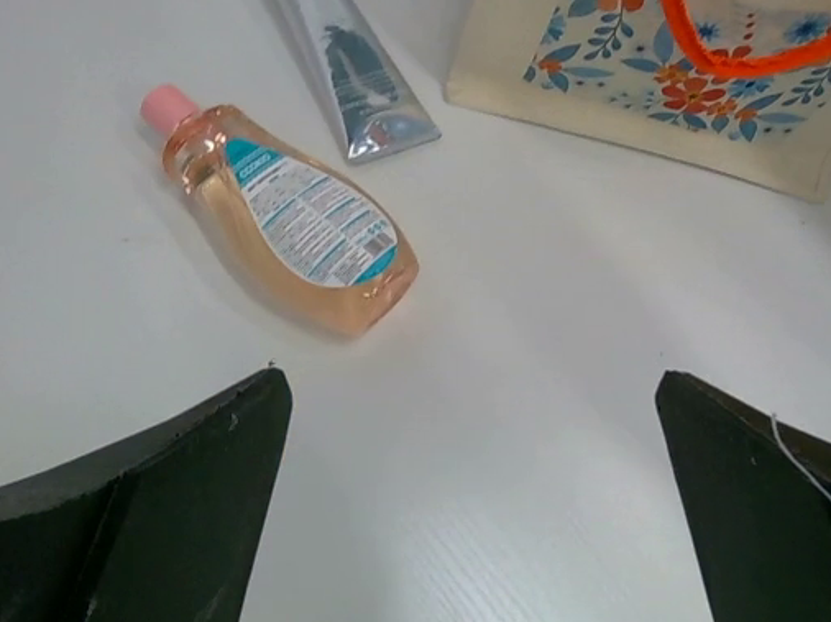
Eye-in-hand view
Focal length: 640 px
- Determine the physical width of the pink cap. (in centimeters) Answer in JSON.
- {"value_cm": 2.8}
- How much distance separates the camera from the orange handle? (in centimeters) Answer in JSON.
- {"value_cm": 41.4}
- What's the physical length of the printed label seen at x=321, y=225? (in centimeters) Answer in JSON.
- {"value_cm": 11.5}
